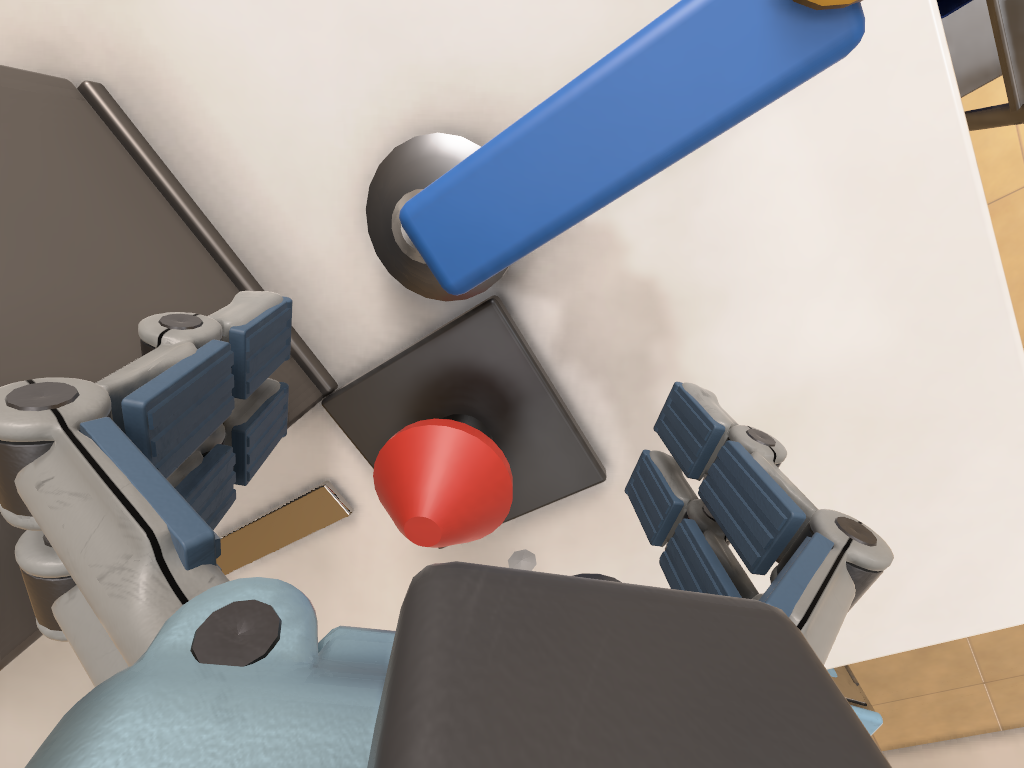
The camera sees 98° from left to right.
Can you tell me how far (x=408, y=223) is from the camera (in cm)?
15.0

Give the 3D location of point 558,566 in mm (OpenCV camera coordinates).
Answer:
(31, 120, 295)

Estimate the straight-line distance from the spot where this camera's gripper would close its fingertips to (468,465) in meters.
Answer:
0.055

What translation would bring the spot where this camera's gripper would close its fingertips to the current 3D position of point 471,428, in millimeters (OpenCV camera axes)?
(-8, 13, 57)

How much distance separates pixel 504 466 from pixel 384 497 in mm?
56

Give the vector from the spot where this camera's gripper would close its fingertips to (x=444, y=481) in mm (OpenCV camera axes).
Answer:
(-18, 34, 40)

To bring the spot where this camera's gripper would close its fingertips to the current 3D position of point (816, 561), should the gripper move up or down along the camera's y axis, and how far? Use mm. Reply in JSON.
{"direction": "down", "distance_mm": 25}

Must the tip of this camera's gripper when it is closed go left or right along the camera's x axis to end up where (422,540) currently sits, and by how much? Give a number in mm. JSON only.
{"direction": "left", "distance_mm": 27}

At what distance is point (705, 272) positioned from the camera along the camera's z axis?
212 mm

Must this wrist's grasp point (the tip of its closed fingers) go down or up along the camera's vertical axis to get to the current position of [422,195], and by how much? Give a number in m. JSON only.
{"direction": "up", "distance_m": 0.069}

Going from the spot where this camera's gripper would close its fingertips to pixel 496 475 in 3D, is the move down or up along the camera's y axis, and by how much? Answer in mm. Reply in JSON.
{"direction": "down", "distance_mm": 34}

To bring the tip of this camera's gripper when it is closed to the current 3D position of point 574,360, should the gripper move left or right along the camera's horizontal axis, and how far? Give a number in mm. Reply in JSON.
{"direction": "right", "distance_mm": 43}

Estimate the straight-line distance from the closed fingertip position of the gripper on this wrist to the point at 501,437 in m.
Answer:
0.101

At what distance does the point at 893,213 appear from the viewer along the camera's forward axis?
0.193m

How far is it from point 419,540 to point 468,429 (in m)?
0.051

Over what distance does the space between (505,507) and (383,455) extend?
0.061m

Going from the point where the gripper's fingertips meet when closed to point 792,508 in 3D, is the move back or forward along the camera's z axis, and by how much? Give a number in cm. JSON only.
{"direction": "back", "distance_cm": 5.3}

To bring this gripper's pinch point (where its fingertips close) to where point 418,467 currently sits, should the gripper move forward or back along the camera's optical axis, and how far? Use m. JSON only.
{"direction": "forward", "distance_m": 0.044}

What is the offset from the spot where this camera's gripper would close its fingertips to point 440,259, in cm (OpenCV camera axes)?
(-1.4, -5.0, 0.4)

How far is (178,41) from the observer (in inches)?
7.92
